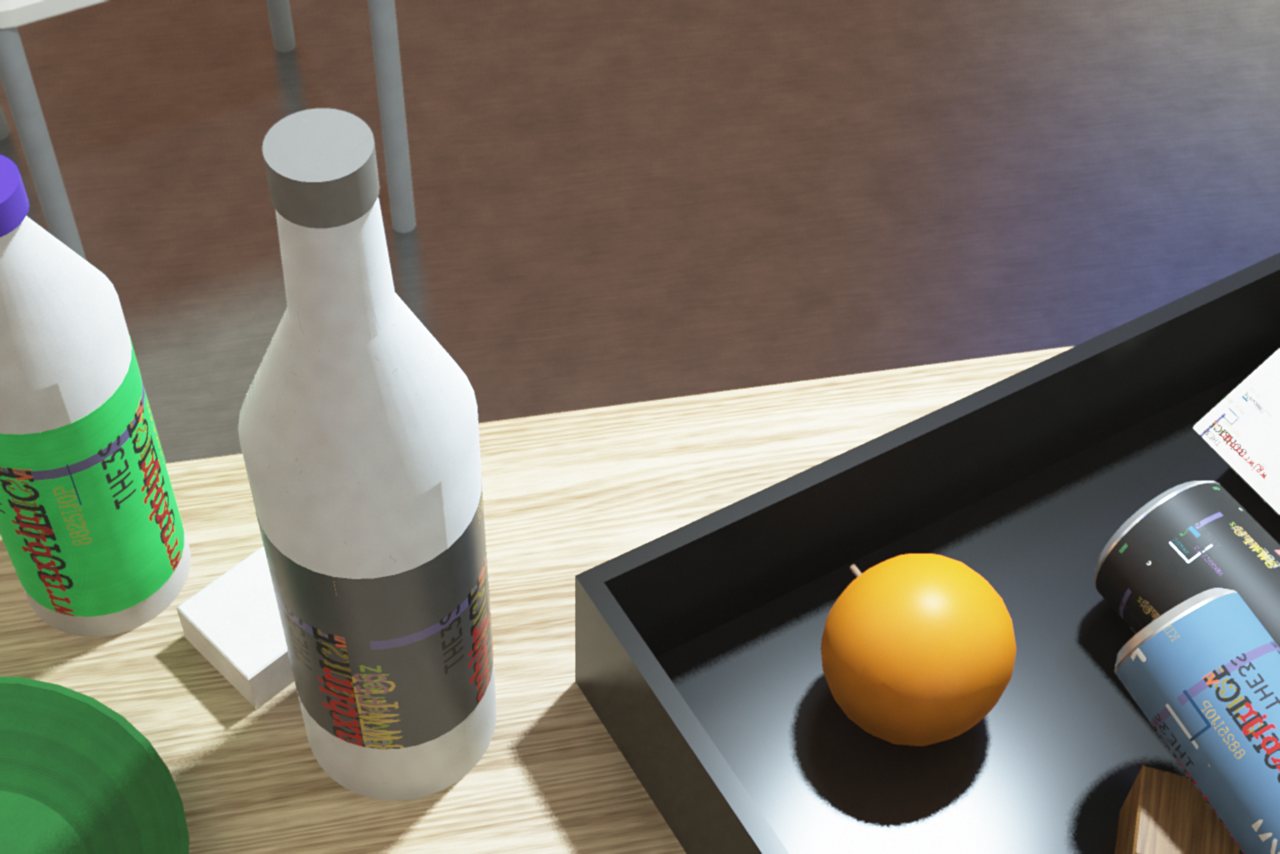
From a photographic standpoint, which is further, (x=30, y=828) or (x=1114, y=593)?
(x=1114, y=593)

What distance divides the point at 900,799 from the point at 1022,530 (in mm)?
147

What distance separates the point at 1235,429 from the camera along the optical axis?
0.741m

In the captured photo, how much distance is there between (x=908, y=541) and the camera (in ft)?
2.535

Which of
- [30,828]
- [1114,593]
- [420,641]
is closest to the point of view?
[420,641]

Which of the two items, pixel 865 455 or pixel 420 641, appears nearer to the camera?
pixel 420 641

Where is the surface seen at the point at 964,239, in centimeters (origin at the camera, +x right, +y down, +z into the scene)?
(39.0, -22.5, 214.0)

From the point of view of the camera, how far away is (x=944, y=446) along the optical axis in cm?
73.5

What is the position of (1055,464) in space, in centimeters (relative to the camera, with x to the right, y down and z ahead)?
(18.7, 1.7, 80.2)

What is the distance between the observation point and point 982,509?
30.90 inches

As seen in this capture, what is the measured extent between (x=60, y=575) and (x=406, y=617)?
0.182 meters

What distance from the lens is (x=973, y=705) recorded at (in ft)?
2.192

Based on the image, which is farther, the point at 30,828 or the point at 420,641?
the point at 30,828

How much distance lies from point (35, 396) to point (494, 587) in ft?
0.708

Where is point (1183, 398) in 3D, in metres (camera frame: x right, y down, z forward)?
(0.252, -0.013, 0.826)

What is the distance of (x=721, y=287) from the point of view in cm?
207.7

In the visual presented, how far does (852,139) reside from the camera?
7.382ft

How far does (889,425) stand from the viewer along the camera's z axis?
81.8 cm

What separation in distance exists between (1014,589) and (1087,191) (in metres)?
1.538

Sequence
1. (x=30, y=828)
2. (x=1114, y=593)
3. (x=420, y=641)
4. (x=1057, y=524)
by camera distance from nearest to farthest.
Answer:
(x=420, y=641)
(x=30, y=828)
(x=1114, y=593)
(x=1057, y=524)

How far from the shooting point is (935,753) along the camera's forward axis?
70.6cm

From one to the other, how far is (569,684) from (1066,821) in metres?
0.203

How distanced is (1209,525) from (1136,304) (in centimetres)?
143.5
